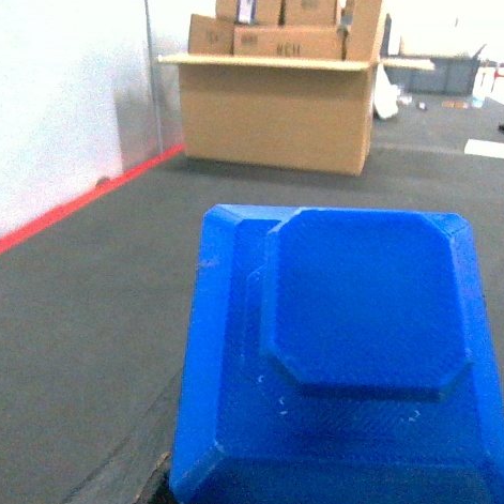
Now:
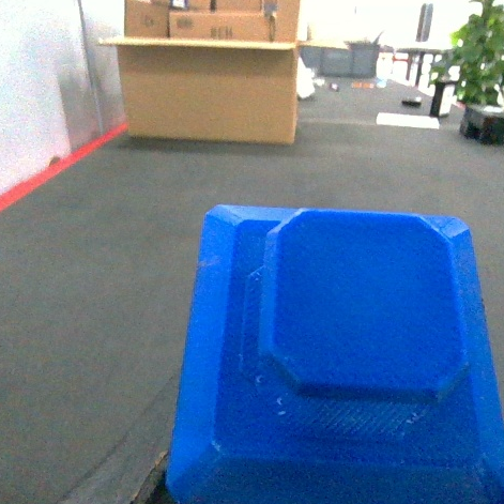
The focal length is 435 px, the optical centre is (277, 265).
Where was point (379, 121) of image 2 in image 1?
[468, 150]
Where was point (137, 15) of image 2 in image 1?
[201, 31]
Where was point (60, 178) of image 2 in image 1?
[103, 200]
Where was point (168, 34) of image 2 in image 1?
[232, 52]
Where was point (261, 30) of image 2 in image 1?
[332, 47]
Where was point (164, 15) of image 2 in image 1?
[229, 31]
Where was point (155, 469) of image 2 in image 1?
on the gripper
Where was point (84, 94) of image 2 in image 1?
[143, 113]
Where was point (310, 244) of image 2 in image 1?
moved
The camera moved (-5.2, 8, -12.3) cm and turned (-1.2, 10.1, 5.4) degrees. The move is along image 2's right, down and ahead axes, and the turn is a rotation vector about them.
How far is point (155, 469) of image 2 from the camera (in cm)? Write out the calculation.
Match in image 1: it moves with the camera, so can't triangulate
Estimated depth ≈ 6.3 cm
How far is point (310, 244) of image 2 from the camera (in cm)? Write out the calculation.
Match in image 1: it moved, so can't triangulate
Estimated depth ≈ 6.6 cm
